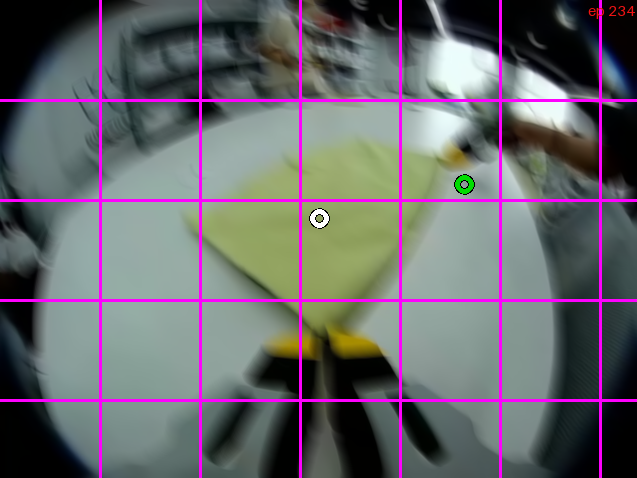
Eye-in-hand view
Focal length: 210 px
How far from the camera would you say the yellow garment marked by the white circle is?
20.4 cm
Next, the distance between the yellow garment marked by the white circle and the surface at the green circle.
27.1 cm
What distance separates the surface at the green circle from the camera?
29.5 cm
